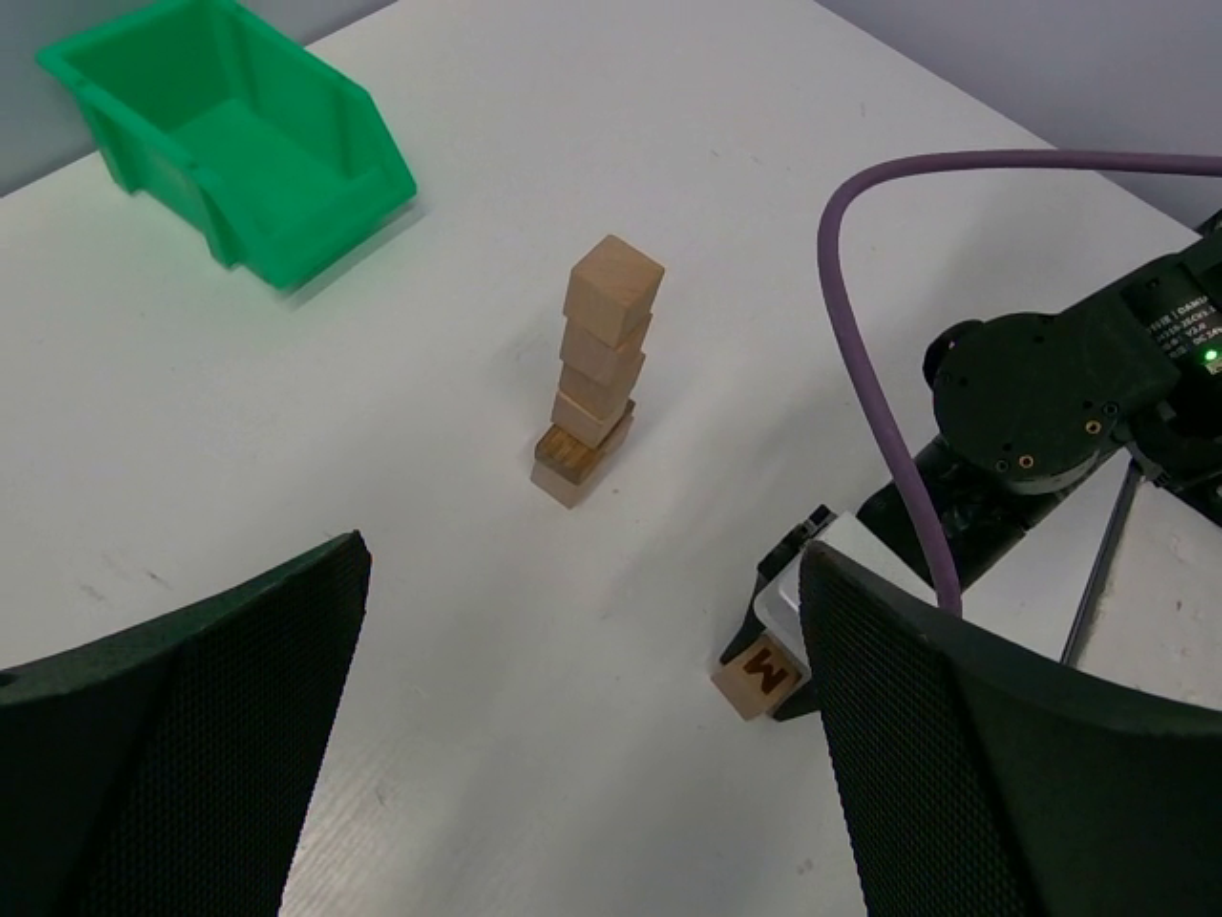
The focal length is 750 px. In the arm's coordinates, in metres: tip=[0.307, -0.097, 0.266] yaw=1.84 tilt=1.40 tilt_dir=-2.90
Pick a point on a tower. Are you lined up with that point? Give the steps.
Tower: at (596, 371)
Where the gripper would land if lowered straight down: (507, 750)
Error right in the picture ~ 0.022 m
Error up in the picture ~ 0.153 m
Picture right, in the arm's axes = (cos(yaw), sin(yaw)) = (cos(1.84), sin(1.84)) = (-0.266, 0.964)
Picture up, in the arm's axes = (-sin(yaw), cos(yaw)) = (-0.964, -0.266)
Move = error right * picture right + error up * picture up = 0.022 * (-0.266, 0.964) + 0.153 * (-0.964, -0.266) = (-0.153, -0.019) m
Target = tip + move = (0.307, -0.097) + (-0.153, -0.019) = (0.154, -0.116) m
Distance to move = sqrt((-0.153)**2 + (-0.019)**2) = 0.154 m
Lined up (within 0.02 m)? 0.154 >= 0.02, so no
